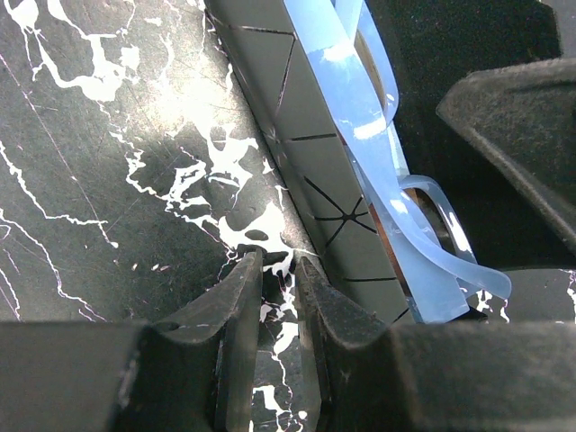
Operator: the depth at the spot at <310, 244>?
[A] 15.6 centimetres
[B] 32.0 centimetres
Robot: [A] 15.6 centimetres
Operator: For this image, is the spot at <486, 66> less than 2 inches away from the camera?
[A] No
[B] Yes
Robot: [A] No
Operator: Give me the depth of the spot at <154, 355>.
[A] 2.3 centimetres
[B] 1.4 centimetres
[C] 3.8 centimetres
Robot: [C] 3.8 centimetres
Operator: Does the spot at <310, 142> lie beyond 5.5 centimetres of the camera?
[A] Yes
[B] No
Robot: [A] Yes
